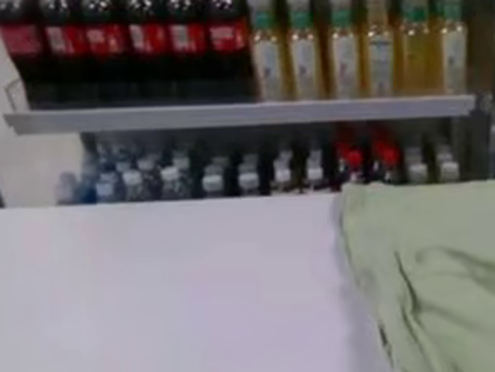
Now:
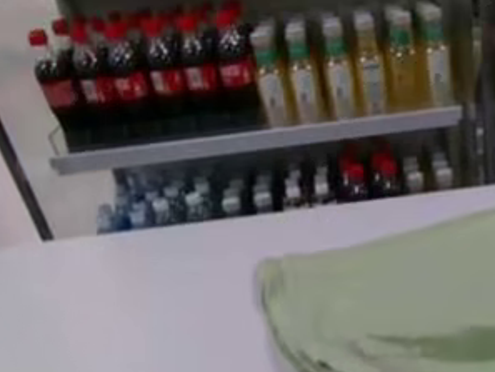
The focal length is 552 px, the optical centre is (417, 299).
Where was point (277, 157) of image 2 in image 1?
[267, 135]
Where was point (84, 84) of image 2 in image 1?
[50, 31]
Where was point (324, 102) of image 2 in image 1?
[324, 78]
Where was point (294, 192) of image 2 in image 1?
[284, 175]
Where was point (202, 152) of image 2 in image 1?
[184, 122]
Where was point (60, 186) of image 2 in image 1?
[17, 147]
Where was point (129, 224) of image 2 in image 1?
[94, 197]
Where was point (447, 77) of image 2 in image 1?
[461, 62]
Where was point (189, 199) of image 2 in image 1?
[165, 174]
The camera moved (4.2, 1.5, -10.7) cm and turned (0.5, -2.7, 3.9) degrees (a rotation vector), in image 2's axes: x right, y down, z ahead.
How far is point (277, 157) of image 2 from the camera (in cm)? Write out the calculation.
Match in image 1: (267, 135)
Lens distortion: small
With the camera's turn undone = (267, 135) rotated by (-0.5, 2.7, -3.9) degrees = (284, 152)
Parallax in x = 284 - 277 = 7 px, too small to triangulate
Depth by eye ≈ 143.5 cm
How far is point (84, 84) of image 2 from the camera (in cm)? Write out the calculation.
Match in image 1: (50, 31)
Lens distortion: small
With the camera's turn undone = (50, 31) rotated by (-0.5, 2.7, -3.9) degrees = (71, 69)
Parallax in y = 69 - 84 = -15 px
Pixels from centre = 69 - 299 = -230 px
Depth = (focal length · move down - pixels from centre · move ahead) / parallax = (552 · 1.5 - (-230) · (-10.7)) / (-15) = (828 - 2461) / (-15) = -1633 / (-15) = 108.9 cm
